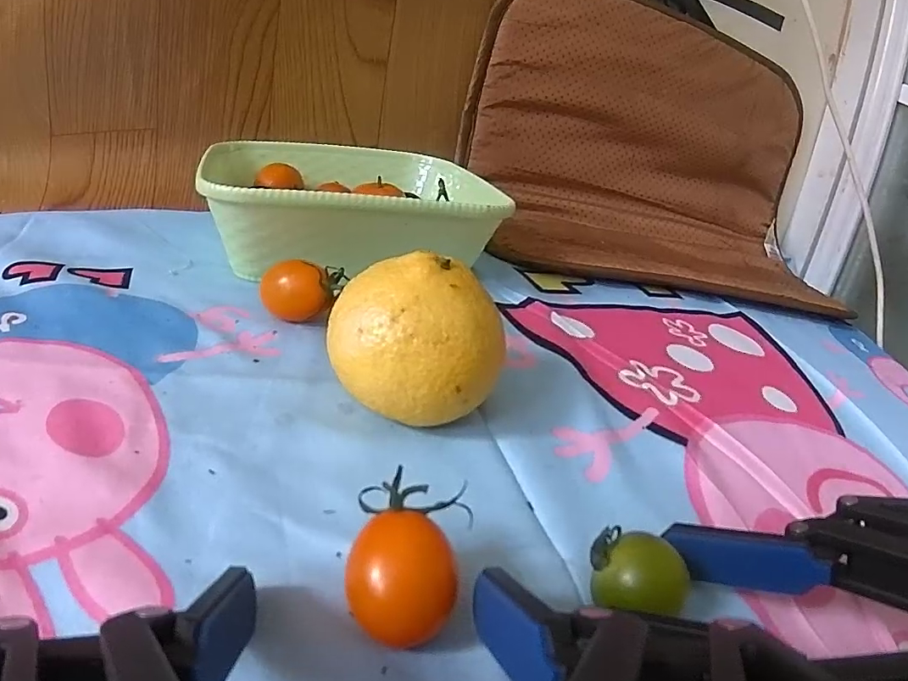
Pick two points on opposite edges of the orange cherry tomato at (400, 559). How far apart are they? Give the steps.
Actual size ≈ 2.6 cm
Edges: (349, 555), (455, 564)
Size in pixels = √((455 − 349)² + (564 − 555)²) = 106 px
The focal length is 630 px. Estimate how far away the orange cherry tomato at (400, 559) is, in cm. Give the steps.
Depth = focal length × actual size / size in pixels = 630 × 2.6 / 106 = 15.5 cm
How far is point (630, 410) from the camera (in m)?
0.261
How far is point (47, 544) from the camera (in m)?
0.163
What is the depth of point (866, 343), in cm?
41.2
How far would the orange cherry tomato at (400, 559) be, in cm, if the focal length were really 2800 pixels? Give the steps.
Depth = focal length × actual size / size in pixels = 2800 × 2.6 / 106 = 68.7 cm
